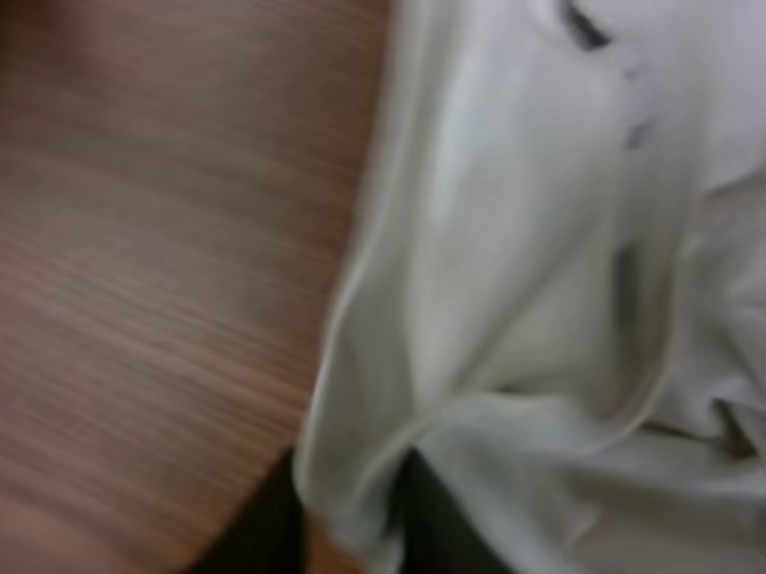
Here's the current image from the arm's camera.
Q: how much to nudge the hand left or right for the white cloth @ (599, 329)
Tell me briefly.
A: Measured sideways from the fingers, the position of the white cloth @ (599, 329) is 7.6 centimeters right.
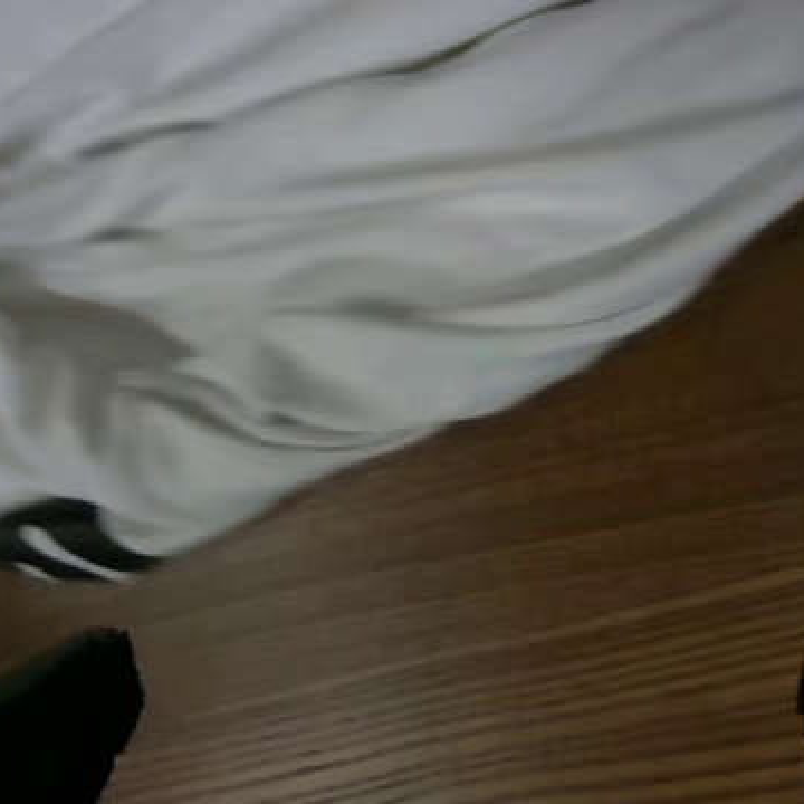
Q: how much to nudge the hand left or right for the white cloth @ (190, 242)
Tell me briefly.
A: Measured sideways from the fingers, the position of the white cloth @ (190, 242) is 9.5 centimeters left.
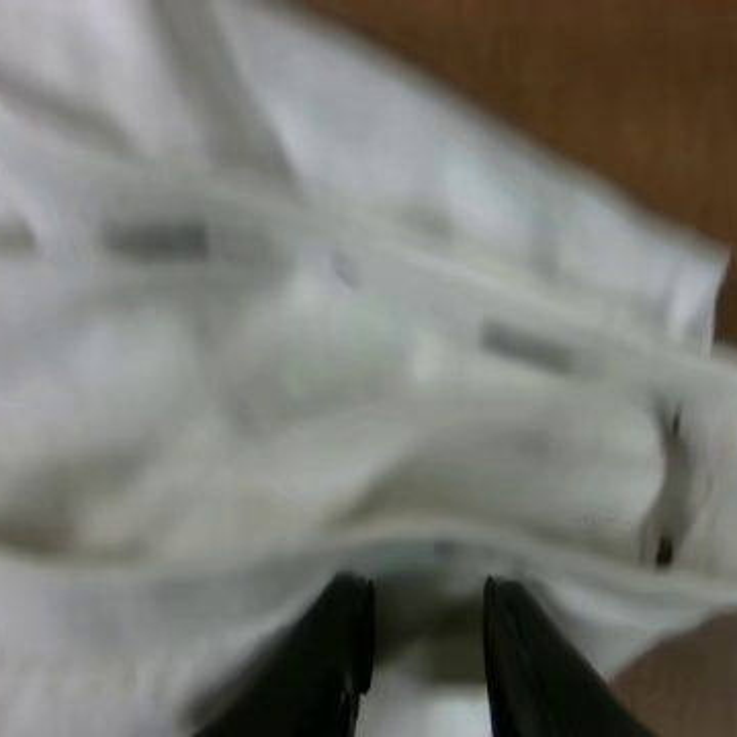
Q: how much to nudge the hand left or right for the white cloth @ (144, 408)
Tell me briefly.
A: Measured sideways from the fingers, the position of the white cloth @ (144, 408) is 5.0 centimeters left.
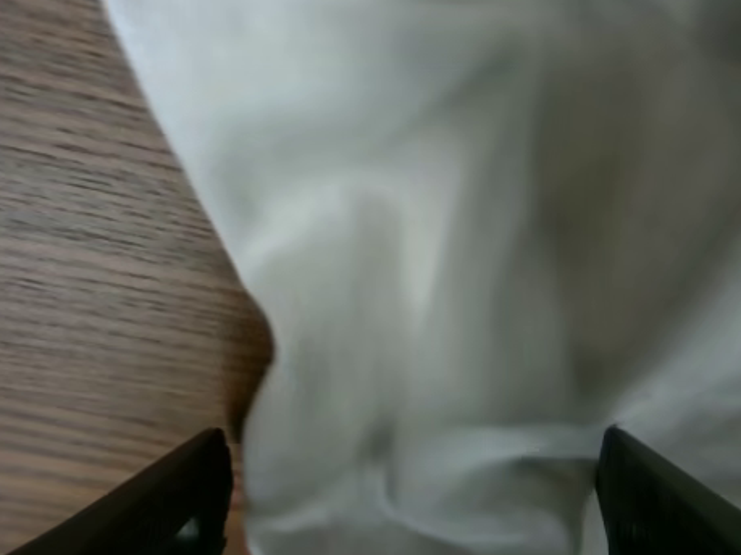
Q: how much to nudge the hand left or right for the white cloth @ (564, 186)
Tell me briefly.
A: Measured sideways from the fingers, the position of the white cloth @ (564, 186) is 2.2 centimeters right.
